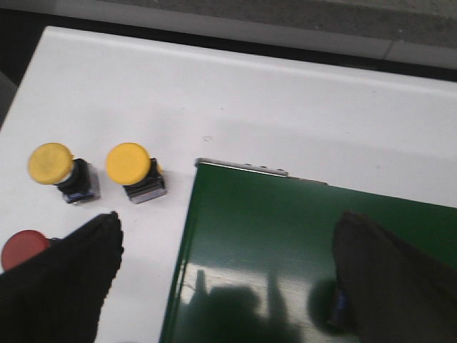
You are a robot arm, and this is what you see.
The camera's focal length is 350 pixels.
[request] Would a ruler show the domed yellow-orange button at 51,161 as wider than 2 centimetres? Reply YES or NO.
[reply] YES.
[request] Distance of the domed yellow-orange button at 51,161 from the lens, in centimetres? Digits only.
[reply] 30
